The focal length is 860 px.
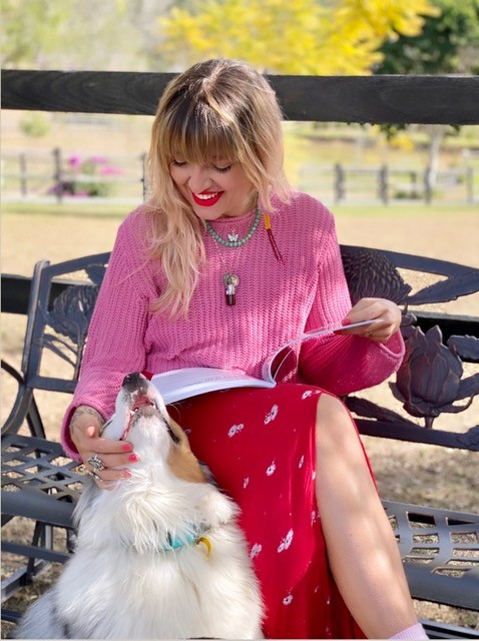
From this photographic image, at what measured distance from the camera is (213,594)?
2.07 m

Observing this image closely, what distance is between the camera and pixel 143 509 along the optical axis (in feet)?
6.77

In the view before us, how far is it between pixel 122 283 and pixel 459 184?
2384 cm

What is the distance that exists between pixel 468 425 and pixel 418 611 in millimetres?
815

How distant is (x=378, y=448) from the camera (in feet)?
16.2

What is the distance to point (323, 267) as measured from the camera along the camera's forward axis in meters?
2.65

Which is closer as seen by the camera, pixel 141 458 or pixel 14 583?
pixel 141 458

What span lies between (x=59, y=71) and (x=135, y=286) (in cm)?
130

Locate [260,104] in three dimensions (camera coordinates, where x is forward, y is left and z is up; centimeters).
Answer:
(240, -6, 60)

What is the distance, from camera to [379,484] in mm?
4473

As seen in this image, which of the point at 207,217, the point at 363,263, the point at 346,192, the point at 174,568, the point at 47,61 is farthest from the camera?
the point at 47,61

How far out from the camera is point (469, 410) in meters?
3.60

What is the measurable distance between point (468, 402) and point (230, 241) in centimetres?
98

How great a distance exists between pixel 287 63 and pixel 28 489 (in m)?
11.0

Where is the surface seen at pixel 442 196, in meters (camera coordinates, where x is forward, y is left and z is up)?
(22.94, -5.39, 3.29)

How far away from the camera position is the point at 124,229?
8.68 ft

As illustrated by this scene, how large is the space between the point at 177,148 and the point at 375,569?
1.22 meters

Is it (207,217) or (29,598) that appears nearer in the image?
(207,217)

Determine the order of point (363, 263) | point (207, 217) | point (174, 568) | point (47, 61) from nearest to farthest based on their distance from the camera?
point (174, 568), point (207, 217), point (363, 263), point (47, 61)

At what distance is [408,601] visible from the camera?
6.53 feet

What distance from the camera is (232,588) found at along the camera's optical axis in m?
2.09

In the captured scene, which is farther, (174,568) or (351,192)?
(351,192)

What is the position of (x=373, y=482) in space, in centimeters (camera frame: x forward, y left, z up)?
(213, -33, -40)
